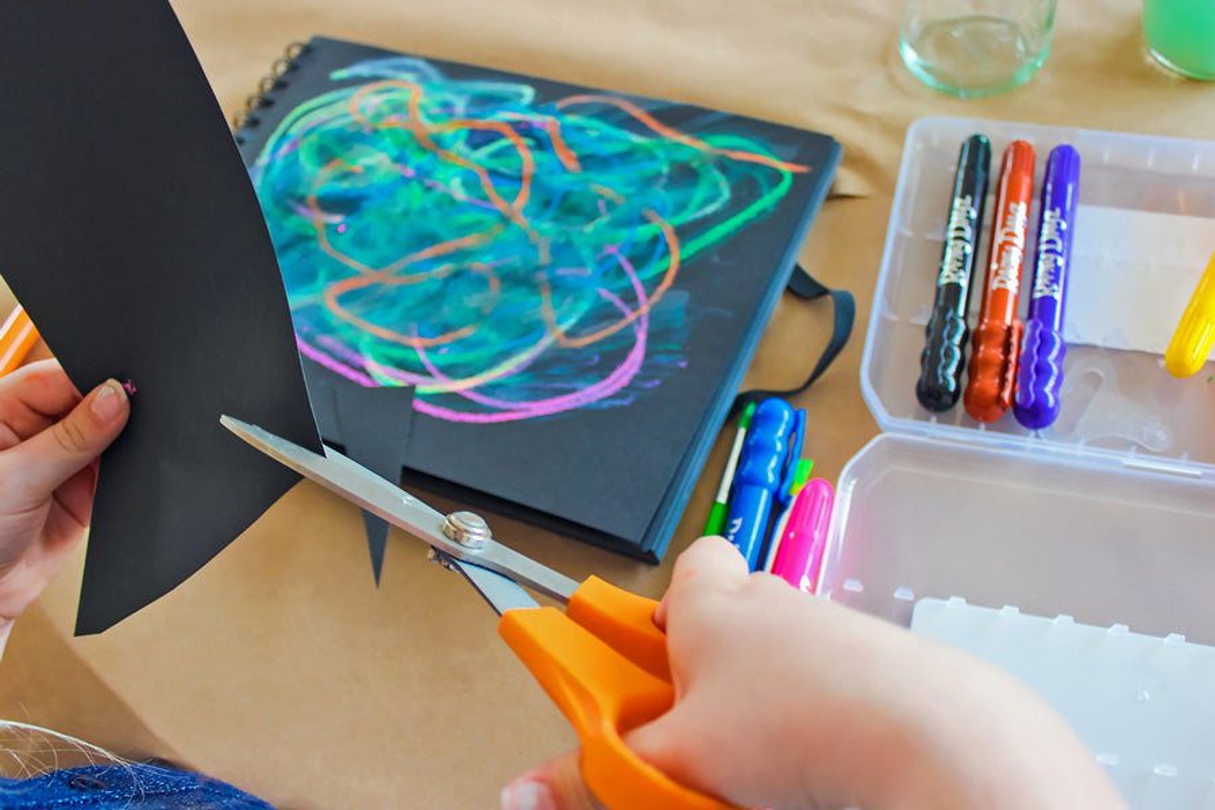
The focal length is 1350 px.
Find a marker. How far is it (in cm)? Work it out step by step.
Pixel: (1048, 296)
Edges: (1034, 428), (1064, 145)
Size in pixels = √((1064 − 1034)² + (428 − 145)²) = 285 px
Actual size ≈ 12.2 cm
Depth = focal length × actual size ÷ size in pixels = 1350 × 12.2 ÷ 285 = 57.8 cm
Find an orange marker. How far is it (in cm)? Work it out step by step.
Pixel: (1001, 292)
Edges: (984, 421), (1022, 141)
Size in pixels = √((1022 − 984)² + (421 − 141)²) = 283 px
Actual size ≈ 12.1 cm
Depth = focal length × actual size ÷ size in pixels = 1350 × 12.1 ÷ 283 = 57.7 cm
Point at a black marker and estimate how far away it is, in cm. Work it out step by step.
Pixel: (953, 281)
Edges: (934, 408), (978, 135)
Size in pixels = √((978 − 934)² + (408 − 135)²) = 277 px
Actual size ≈ 12.0 cm
Depth = focal length × actual size ÷ size in pixels = 1350 × 12.0 ÷ 277 = 58.5 cm
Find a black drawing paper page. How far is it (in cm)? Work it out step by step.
Pixel: (675, 366)
Edges: (254, 111), (728, 398)
Size in pixels = √((728 − 254)² + (398 − 111)²) = 554 px
Actual size ≈ 24.2 cm
Depth = focal length × actual size ÷ size in pixels = 1350 × 24.2 ÷ 554 = 59.0 cm
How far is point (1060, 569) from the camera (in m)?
0.54
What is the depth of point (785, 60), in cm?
73.0
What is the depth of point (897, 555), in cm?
55.4
